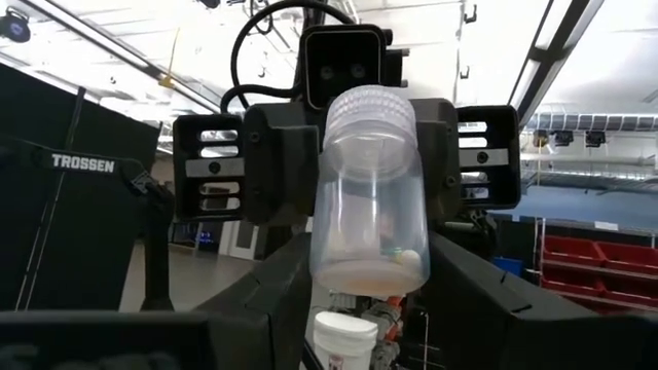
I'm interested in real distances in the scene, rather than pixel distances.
Measure how far the point at (482,38) and the point at (217,252) are from each other. Answer in a sentence. My estimate is 5.12 m.
Is the point at (217,252) in front of the point at (630,170), as seen from the camera? Return a boolean. false
What's the spatial distance between the point at (653,204) and the point at (630,271)? Tell me briefly. ~1.00 m
How far back from the lens is the point at (653,204)? Tell me briefly. Somewhere near 3.77 m.
I'd like the distance from the camera to the point at (482,38). Tell me briefly. Roughly 2.66 m.
